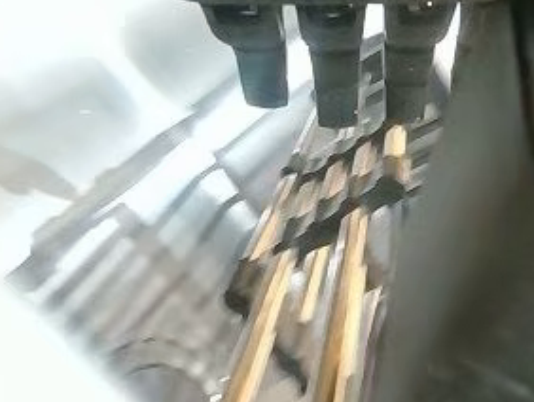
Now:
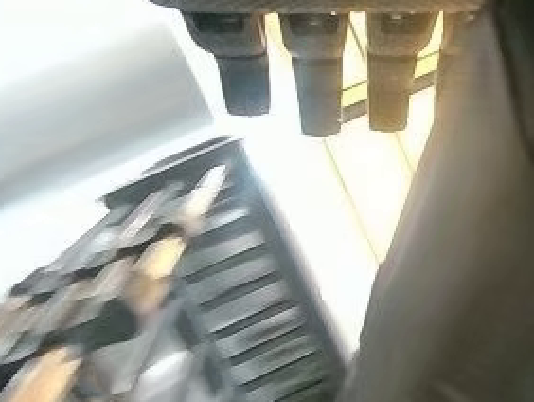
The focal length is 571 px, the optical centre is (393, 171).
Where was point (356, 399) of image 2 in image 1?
on the gripper
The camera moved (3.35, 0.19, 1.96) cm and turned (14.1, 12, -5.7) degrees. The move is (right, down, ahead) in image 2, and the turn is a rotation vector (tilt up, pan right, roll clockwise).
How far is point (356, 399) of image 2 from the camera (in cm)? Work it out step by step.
In image 1: it moves with the camera, so can't triangulate
Depth ~ 9.1 cm
